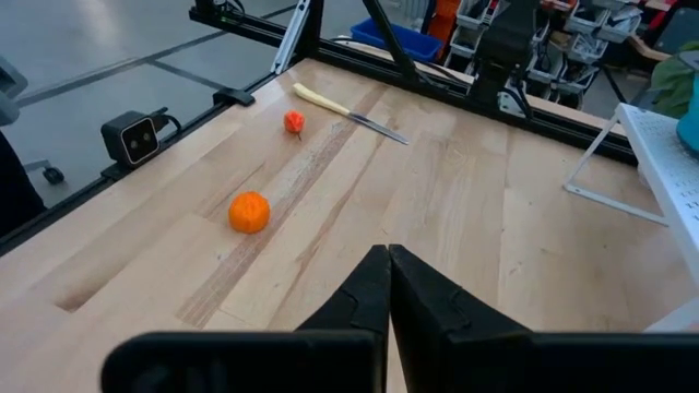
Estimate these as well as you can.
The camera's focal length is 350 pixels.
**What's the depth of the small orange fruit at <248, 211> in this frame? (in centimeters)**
35.1cm

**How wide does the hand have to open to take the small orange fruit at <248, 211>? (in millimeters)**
41mm

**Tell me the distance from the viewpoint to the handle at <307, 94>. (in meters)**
0.582m

